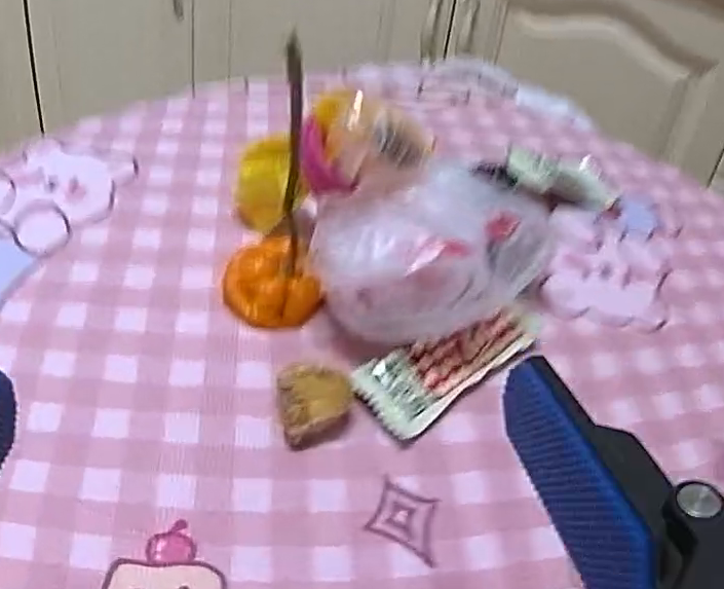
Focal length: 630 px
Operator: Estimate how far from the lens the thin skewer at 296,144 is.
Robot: Roughly 24.2 centimetres.
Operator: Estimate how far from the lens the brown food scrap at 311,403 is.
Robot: Roughly 20.9 centimetres.
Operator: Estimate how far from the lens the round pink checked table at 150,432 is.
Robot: Roughly 20.4 centimetres.
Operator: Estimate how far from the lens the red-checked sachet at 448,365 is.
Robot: Roughly 23.8 centimetres.
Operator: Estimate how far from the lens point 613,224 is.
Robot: Roughly 33.0 centimetres.
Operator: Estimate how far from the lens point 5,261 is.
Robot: Roughly 24.5 centimetres.
